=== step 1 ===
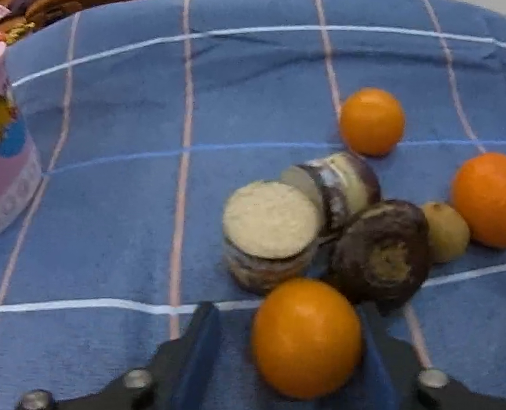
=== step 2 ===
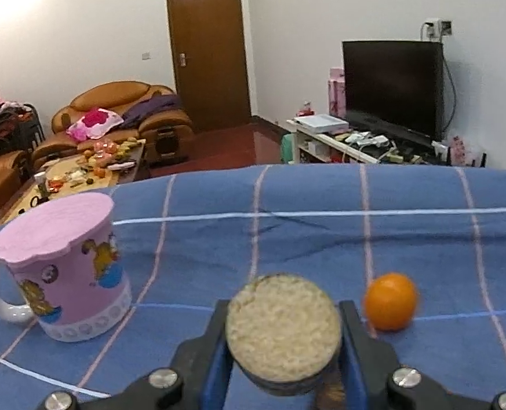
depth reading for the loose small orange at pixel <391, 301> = 20 centimeters.
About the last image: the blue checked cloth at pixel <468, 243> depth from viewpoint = 24 centimeters.
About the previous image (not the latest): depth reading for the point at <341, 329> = 10 centimeters.
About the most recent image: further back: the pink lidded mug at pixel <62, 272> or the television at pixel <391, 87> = The television.
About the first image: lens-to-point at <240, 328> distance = 12 centimeters.
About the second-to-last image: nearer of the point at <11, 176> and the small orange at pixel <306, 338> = The small orange at pixel <306, 338>.
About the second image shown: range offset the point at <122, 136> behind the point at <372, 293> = 265 centimeters.
